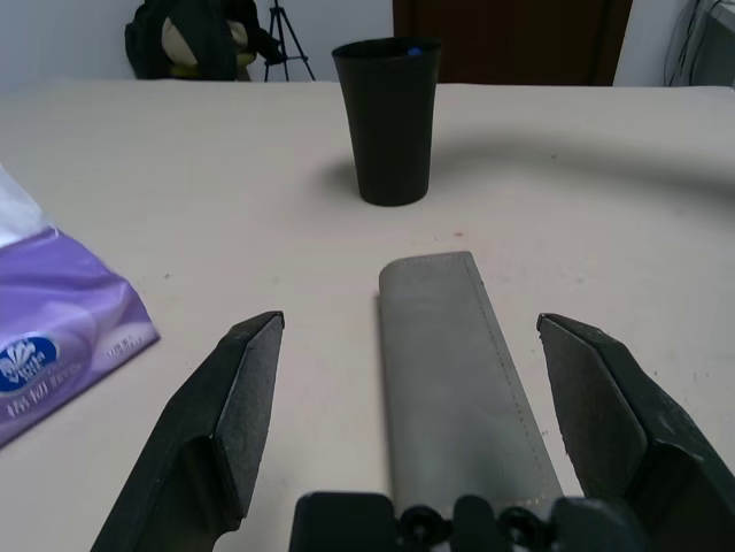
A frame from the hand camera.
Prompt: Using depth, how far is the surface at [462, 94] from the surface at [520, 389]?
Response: 52.0cm

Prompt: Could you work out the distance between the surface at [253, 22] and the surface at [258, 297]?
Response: 153.4cm

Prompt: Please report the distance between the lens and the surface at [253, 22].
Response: 150.5cm

